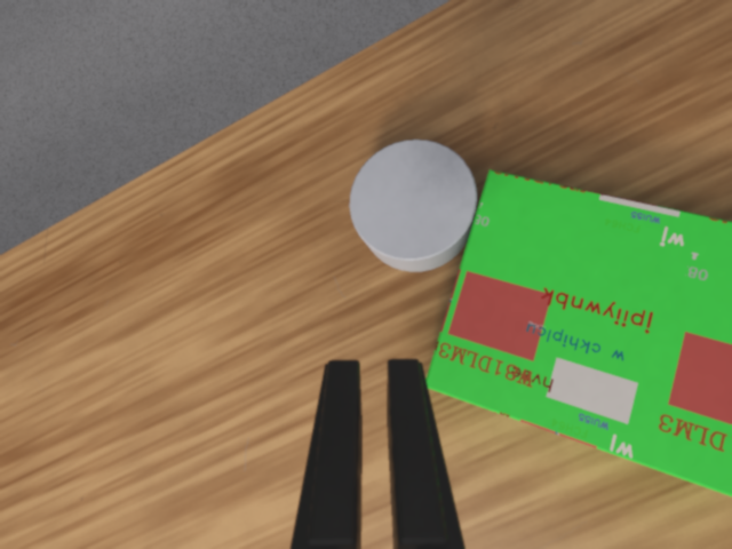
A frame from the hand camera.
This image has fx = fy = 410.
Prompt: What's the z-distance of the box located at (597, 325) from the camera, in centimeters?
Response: approximately 14.7cm

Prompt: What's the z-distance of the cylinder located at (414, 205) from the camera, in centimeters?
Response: approximately 17.2cm

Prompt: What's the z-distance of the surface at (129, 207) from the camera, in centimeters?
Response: approximately 23.3cm

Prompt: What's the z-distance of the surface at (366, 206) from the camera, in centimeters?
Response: approximately 17.6cm

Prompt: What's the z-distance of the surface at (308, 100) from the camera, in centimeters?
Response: approximately 22.2cm

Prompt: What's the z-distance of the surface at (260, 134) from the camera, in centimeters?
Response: approximately 22.4cm

